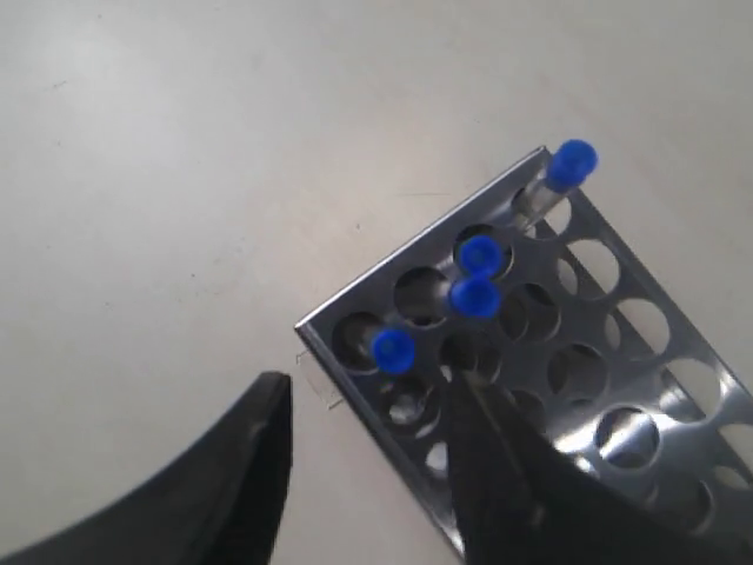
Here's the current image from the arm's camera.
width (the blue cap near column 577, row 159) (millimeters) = 11
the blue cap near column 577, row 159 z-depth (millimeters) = 164
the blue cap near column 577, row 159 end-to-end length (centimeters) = 1.6
